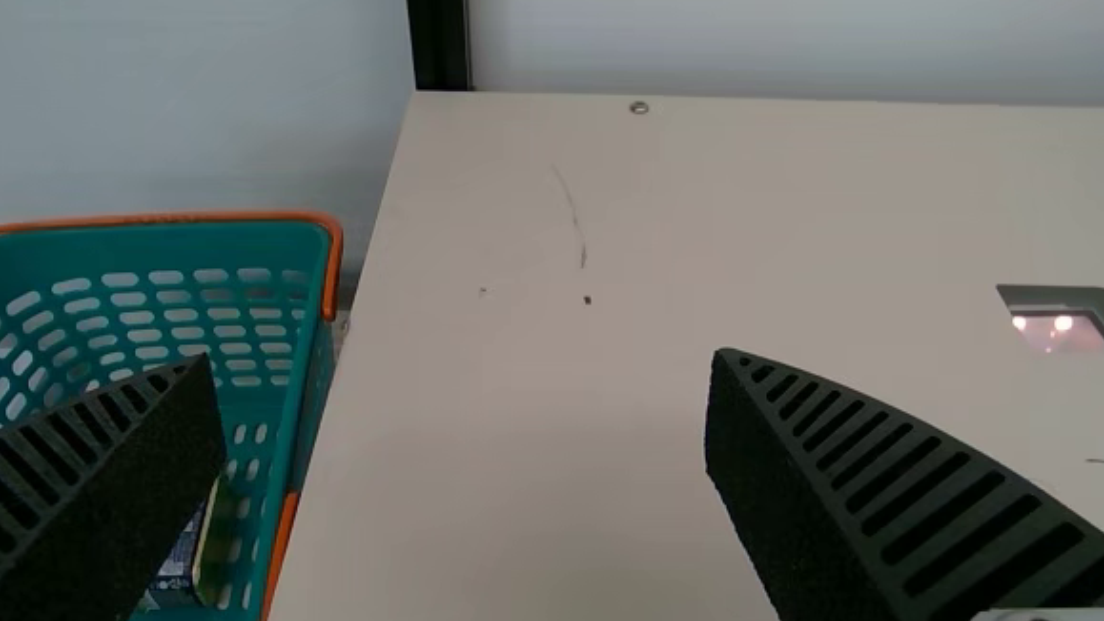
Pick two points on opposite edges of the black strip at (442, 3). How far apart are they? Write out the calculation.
Actual size ≈ 3.9 cm
Edge pixels: (408, 6), (463, 2)
Size in the image = √((463 − 408)² + (6 − 2)²) = 55 px
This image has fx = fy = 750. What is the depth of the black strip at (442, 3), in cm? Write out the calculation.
Distance = focal length × actual size / size in the image = 750 × 3.9 / 55 = 53.2 cm
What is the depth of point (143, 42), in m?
0.590
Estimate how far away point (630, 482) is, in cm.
33.2
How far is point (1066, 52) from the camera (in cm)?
54.9
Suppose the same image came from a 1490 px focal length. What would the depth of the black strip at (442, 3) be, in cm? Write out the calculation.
Distance = focal length × actual size / size in the image = 1490 × 3.9 / 55 = 105.7 cm
